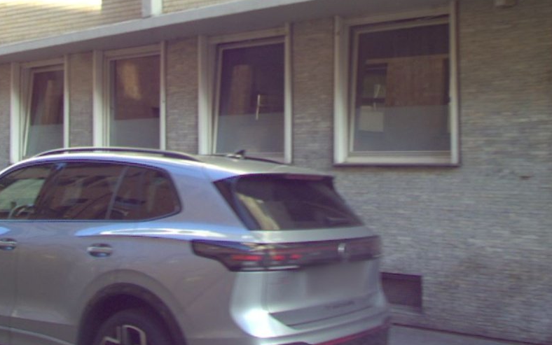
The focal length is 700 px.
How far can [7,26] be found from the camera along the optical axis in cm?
985

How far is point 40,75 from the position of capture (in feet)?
34.3

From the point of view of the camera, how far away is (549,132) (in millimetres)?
6312

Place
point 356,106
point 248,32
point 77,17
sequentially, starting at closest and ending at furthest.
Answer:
1. point 356,106
2. point 248,32
3. point 77,17

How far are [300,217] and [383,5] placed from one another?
3616 millimetres

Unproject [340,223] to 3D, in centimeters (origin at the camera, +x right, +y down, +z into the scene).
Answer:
(38, 29, 426)

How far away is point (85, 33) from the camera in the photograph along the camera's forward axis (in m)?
8.51

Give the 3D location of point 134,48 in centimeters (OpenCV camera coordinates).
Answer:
(-185, -158, 893)

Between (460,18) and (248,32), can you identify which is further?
(248,32)

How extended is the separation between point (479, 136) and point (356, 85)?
1466 mm

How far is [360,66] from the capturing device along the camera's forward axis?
754cm

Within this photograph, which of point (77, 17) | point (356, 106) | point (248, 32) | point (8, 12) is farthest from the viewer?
point (8, 12)

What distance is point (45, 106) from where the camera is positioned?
10435 mm

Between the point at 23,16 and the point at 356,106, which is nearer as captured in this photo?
the point at 356,106

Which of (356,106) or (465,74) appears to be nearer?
(465,74)

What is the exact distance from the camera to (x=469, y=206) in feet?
21.9

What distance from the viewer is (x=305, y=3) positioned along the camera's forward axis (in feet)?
22.4

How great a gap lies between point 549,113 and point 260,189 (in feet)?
11.2

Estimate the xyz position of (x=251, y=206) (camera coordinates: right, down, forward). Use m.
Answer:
(-0.14, 0.18, 3.87)

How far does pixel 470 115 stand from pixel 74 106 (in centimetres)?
532

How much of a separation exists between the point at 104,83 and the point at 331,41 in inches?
137

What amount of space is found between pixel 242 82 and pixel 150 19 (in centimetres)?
136

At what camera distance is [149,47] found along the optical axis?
8.83 meters
